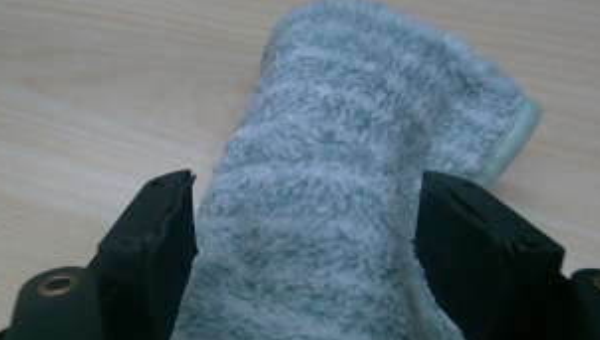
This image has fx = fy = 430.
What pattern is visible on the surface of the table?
A pale wood grain
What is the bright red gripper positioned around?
The gripper is black, not red; it is around a fluffy cloth.
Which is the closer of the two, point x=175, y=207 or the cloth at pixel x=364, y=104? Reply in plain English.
Point x=175, y=207 is the nearer one.
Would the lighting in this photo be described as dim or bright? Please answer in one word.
Dim
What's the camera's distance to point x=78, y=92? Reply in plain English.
Maybe 0.180 metres.
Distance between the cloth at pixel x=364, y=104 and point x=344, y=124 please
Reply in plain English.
My estimate is 0.010 metres.
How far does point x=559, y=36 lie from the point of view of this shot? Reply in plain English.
Roughly 0.221 metres.
